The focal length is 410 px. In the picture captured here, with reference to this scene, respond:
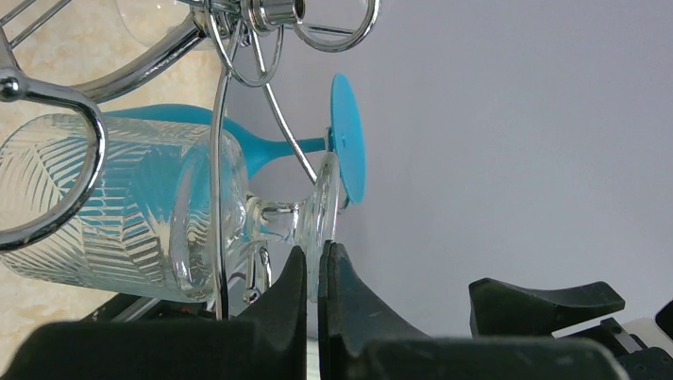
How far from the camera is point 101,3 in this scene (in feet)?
1.453

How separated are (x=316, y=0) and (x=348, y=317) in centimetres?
63.7

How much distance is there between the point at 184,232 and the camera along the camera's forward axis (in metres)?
0.129

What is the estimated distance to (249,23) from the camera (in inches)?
5.80

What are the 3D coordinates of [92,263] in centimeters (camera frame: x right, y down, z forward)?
(-8.1, 2.5, 13.1)

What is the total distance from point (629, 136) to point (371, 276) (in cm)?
45.4

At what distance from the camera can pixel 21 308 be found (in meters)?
0.385

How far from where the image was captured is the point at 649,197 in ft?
1.875

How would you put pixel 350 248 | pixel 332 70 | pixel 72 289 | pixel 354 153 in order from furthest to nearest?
pixel 350 248 > pixel 332 70 > pixel 72 289 > pixel 354 153

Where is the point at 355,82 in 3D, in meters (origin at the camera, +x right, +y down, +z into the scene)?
(0.029, -0.171, 0.656)

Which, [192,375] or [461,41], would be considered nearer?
[192,375]

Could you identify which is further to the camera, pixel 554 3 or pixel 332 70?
pixel 332 70

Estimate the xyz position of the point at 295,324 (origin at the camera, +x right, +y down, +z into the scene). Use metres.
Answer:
(-0.008, 0.026, 0.077)

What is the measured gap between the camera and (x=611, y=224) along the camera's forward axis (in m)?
0.599

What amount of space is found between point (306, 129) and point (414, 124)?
187 millimetres

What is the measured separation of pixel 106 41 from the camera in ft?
1.487

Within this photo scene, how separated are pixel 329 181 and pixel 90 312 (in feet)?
1.474

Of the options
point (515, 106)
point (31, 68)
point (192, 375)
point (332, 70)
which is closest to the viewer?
point (192, 375)

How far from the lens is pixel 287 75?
69.0 centimetres

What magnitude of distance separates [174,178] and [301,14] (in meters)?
0.075

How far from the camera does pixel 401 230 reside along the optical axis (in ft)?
2.349

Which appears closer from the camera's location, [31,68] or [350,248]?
[31,68]

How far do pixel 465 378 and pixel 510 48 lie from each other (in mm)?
621
